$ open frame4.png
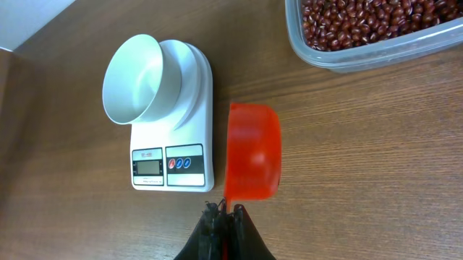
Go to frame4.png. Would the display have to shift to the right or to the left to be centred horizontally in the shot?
right
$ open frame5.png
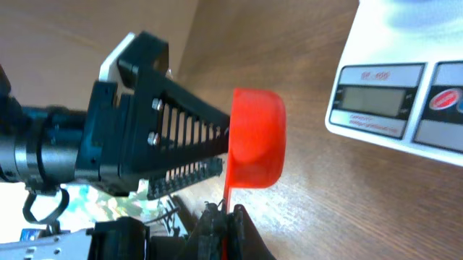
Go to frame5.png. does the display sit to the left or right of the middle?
right
